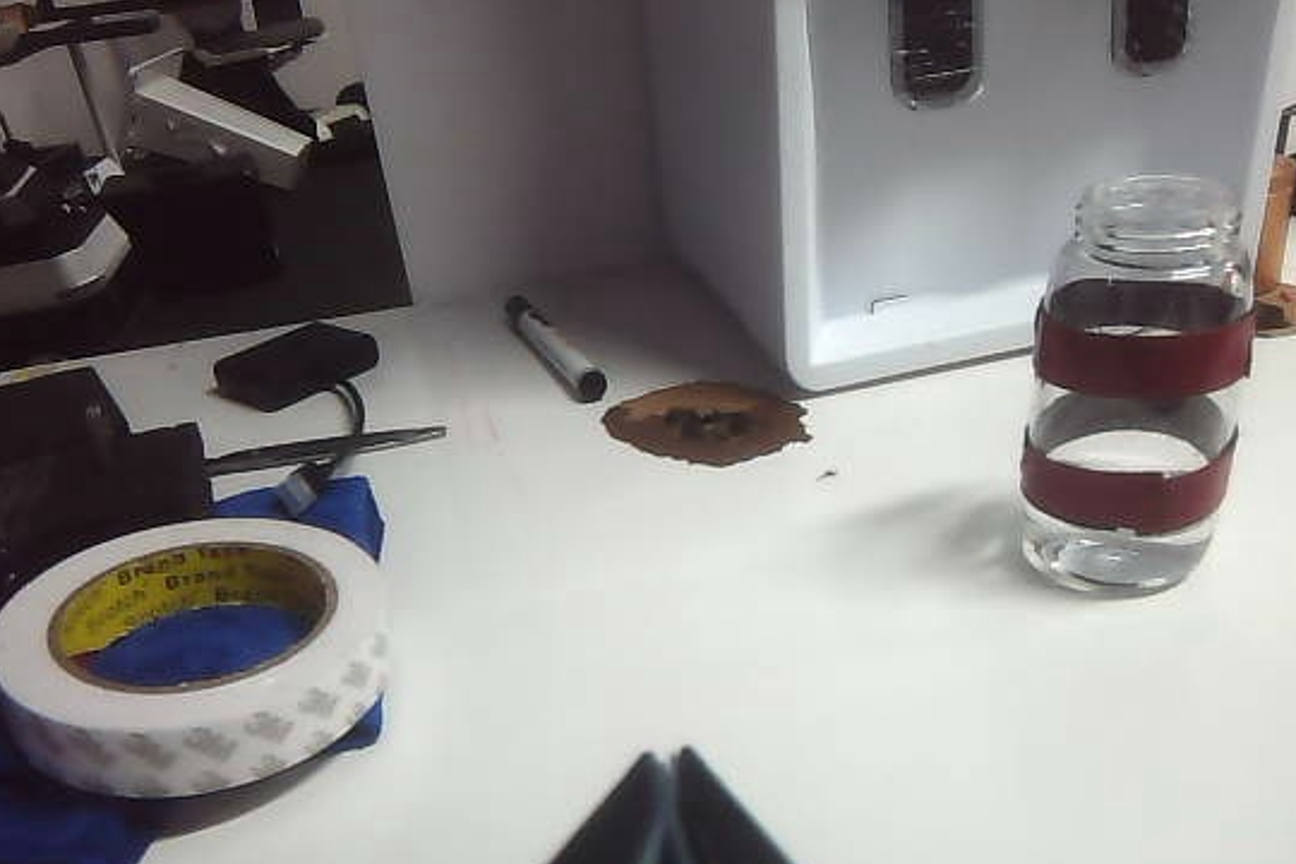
<question>If something is placed just left of the bottle at (1141, 351) in the picture, is it on the side of the bottle at (1141, 351) that faces the tape roll?
(A) yes
(B) no</question>
<answer>A</answer>
<question>To stop the bottle at (1141, 351) from being pushed sideways into the tape roll, which side of the bottle at (1141, 351) should a stopper go on, right or left, as the camera sees it?
(A) left
(B) right</question>
<answer>A</answer>
<question>Suppose you tipped the photo onto its side so its top edge faced right. Which of the bottle at (1141, 351) or the tape roll would sit nearer the right edge?
(A) the bottle
(B) the tape roll</question>
<answer>A</answer>
